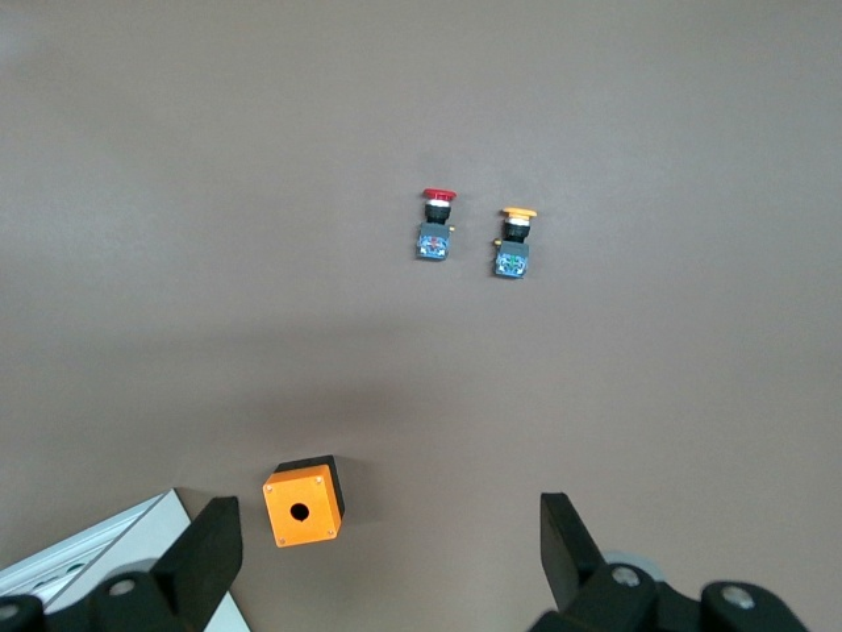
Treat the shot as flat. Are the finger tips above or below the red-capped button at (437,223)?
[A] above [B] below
B

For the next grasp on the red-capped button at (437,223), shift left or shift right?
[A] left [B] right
B

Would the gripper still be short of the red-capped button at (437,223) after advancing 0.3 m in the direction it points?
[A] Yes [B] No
A

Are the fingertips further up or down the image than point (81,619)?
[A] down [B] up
B

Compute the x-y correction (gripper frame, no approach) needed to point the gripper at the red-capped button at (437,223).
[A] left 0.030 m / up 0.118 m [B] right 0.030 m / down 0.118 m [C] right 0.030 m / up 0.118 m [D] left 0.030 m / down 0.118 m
C

